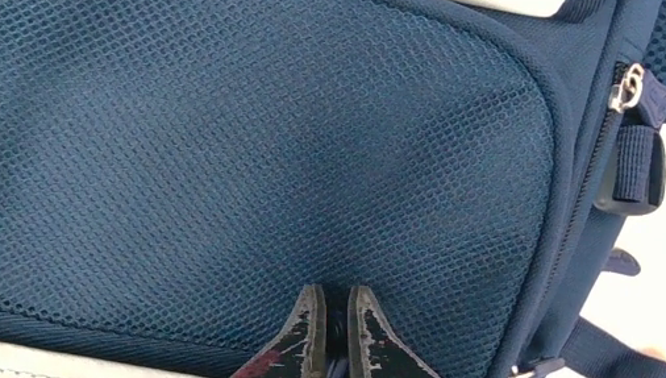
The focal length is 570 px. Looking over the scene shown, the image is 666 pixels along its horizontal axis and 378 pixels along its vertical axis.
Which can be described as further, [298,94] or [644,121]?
[644,121]

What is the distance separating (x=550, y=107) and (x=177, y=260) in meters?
0.09

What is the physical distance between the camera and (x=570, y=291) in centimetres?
17.4

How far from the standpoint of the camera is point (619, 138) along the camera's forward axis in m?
0.17

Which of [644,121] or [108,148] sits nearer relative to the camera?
[108,148]

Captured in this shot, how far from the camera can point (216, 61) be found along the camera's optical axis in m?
0.13

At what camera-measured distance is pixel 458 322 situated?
0.13m

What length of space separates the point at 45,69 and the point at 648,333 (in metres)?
0.27

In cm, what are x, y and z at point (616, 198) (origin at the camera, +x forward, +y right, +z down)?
(17.0, 8.7, 0.3)

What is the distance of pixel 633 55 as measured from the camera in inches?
5.94

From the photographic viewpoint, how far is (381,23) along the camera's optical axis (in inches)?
5.10

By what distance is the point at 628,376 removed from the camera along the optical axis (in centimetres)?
24.8

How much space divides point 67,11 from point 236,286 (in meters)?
0.07

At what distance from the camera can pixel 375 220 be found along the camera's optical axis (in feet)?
0.44

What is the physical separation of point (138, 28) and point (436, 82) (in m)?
0.07

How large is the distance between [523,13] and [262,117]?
0.217 feet

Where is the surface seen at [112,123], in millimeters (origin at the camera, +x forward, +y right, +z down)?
(130, -49, -15)

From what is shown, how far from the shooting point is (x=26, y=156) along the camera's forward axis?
13.0cm

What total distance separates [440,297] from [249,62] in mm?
70

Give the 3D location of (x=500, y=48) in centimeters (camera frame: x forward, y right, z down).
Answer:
(12.9, 3.8, -3.2)
